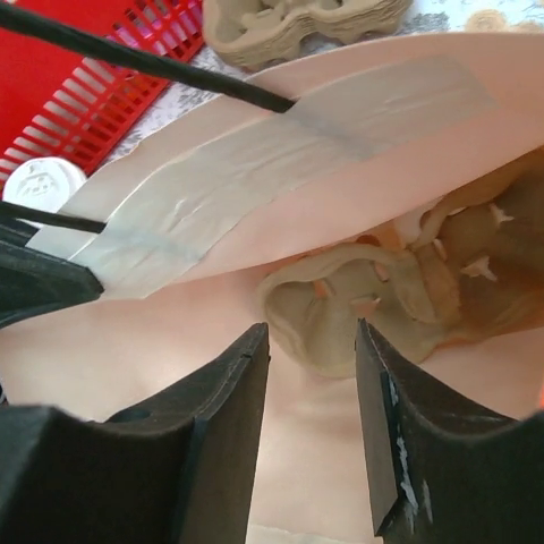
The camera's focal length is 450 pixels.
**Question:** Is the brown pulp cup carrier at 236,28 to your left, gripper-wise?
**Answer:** yes

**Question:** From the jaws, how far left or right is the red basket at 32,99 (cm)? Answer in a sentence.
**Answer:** The arm's lateral step to align the jaws with the red basket at 32,99 is 27.5 centimetres to the left.

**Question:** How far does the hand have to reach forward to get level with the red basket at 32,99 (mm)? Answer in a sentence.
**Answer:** The remaining forward travel before the fingers are even with the red basket at 32,99 is 324 millimetres.

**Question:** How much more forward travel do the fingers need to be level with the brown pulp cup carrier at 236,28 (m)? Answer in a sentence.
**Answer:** The forward distance from the fingertips along the gripper's pointing direction to the brown pulp cup carrier at 236,28 is 0.431 metres.

